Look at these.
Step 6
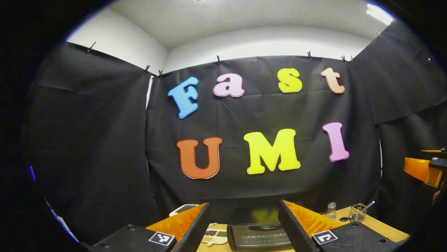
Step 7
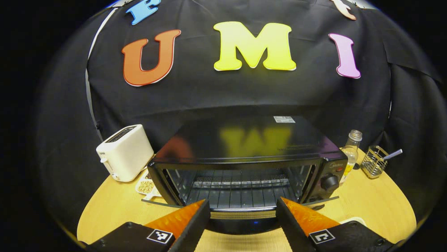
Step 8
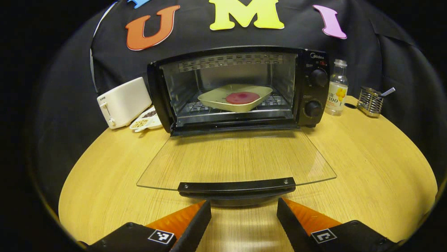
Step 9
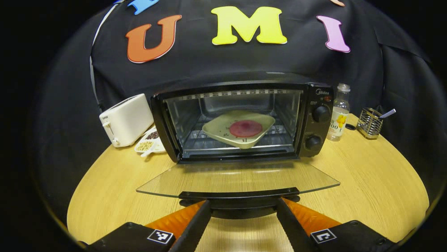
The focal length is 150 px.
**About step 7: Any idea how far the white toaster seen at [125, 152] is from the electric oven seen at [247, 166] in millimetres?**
415

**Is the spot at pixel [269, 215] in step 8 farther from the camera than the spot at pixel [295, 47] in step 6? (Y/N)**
N

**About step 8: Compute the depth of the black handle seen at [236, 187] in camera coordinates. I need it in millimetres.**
140

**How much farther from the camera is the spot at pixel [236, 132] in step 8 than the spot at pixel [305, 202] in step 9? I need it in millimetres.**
117

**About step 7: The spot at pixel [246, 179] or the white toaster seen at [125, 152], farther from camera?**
white toaster seen at [125, 152]

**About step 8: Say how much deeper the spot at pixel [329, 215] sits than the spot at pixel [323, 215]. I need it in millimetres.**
32

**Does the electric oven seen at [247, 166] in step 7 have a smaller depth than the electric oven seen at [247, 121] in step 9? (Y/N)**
Y

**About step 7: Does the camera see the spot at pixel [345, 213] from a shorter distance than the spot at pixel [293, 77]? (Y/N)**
Y

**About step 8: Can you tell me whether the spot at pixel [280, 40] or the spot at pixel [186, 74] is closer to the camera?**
spot at pixel [186, 74]

